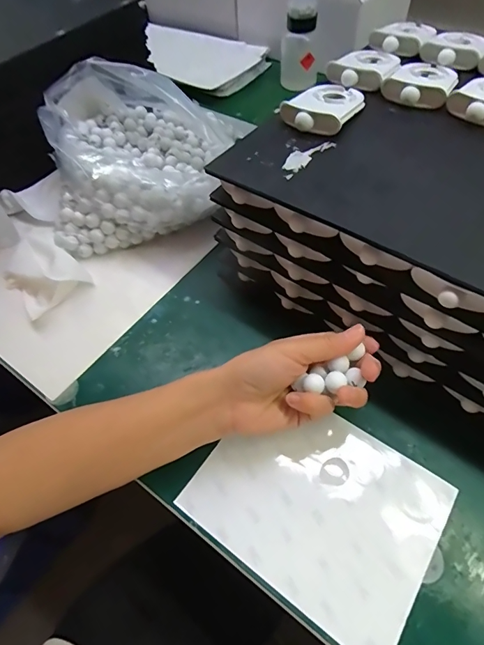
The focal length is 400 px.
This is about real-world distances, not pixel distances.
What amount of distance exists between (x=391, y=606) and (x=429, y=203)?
283mm

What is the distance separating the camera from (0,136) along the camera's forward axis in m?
0.461

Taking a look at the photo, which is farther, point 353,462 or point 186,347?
point 186,347

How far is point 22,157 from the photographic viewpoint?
50.3 centimetres

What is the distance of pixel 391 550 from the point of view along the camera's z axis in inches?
11.30

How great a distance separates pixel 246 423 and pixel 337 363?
0.268 ft

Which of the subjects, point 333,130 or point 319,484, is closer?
point 319,484

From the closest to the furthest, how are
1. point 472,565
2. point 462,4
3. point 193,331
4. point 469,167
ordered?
point 472,565, point 469,167, point 193,331, point 462,4

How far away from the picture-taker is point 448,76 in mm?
386

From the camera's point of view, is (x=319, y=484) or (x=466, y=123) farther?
(x=466, y=123)

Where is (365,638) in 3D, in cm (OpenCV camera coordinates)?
(8.0, 20.3, 25.5)

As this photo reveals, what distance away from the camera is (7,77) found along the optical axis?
425 mm

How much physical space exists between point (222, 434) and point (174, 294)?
0.595 ft

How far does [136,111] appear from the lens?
541 mm

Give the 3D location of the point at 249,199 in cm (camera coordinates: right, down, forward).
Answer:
(0.6, -10.2, 32.8)

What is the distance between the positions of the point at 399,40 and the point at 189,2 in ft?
2.104

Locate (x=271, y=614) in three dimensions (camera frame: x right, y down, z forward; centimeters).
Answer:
(3.1, 30.6, 41.5)

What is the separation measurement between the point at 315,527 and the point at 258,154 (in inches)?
11.93

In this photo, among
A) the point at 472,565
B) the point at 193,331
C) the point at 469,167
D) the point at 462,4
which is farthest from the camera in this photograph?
the point at 462,4

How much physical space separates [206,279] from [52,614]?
1.300ft

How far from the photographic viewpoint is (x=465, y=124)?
0.355 metres

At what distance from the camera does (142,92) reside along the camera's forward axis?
0.494 meters

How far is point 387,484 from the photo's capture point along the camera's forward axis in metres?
0.313
